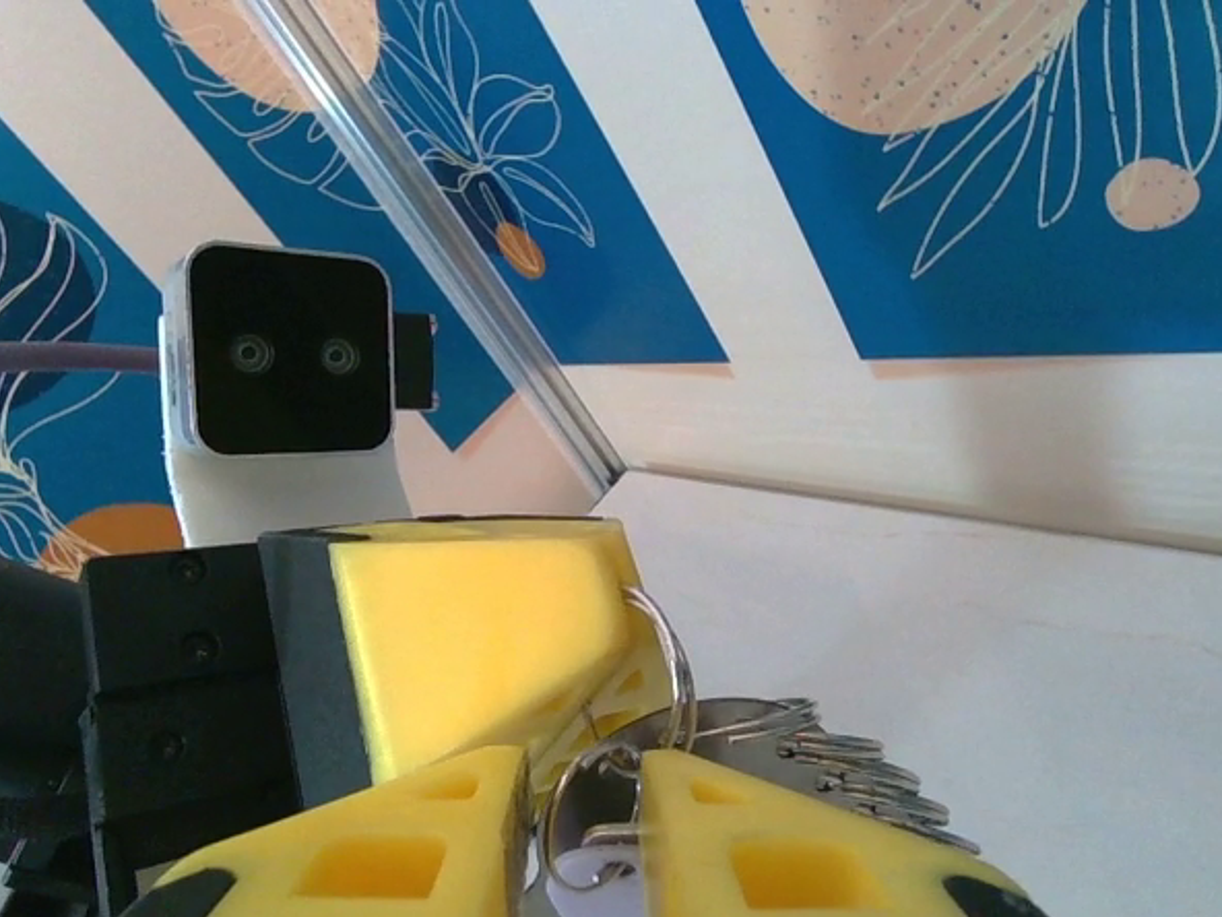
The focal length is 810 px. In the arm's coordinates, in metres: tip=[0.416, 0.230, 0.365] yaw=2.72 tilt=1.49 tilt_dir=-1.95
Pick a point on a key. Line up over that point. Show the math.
Key: at (597, 905)
Going straight down, the gripper lands at: (624, 829)
Gap right in the picture: about -0.010 m
Gap up in the picture: about -0.003 m
Picture right, in the arm's axes = (cos(yaw), sin(yaw)) = (cos(2.72), sin(2.72)) = (-0.912, 0.409)
Picture up, in the arm's axes = (-sin(yaw), cos(yaw)) = (-0.409, -0.912)
Move = gap right * picture right + gap up * picture up = -0.010 * (-0.912, 0.409) + (-0.003) * (-0.409, -0.912) = (0.010, -0.001) m
New position = tip + move = (0.416, 0.230) + (0.010, -0.001) = (0.426, 0.229) m
Distance to move = sqrt(0.010^2 + (-0.001)^2) = 0.010 m
Lined up before the move (within 0.02 m)? 0.010 < 0.02, so yes
